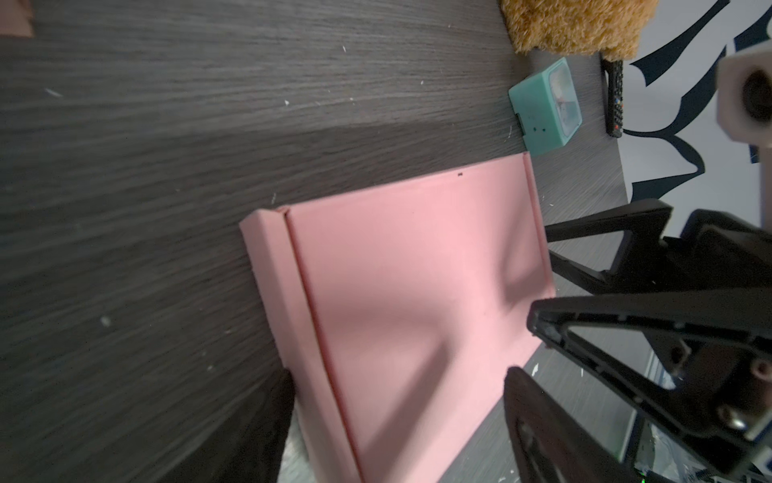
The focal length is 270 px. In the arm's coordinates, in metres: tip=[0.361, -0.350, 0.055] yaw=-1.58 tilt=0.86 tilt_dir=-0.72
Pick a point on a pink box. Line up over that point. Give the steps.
Pink box: at (403, 274)
Going straight down, the gripper lands at: (393, 386)
Offset right in the image ≈ 0.003 m
Offset up in the image ≈ 0.036 m
Image right, in the arm's axes = (cos(yaw), sin(yaw)) = (cos(-1.58), sin(-1.58)) = (-0.009, -1.000)
Image up, in the arm's axes = (-sin(yaw), cos(yaw)) = (1.000, -0.009)
Move = offset right * image right + offset up * image up = 0.003 * (-0.009, -1.000) + 0.036 * (1.000, -0.009) = (0.036, -0.003) m
Goal = tip + move = (0.361, -0.350) + (0.036, -0.003) = (0.397, -0.353) m
Distance to move = sqrt(0.036^2 + (-0.003)^2) = 0.036 m
Lined up to begin with (within 0.02 m)? 0.036 >= 0.02, so no
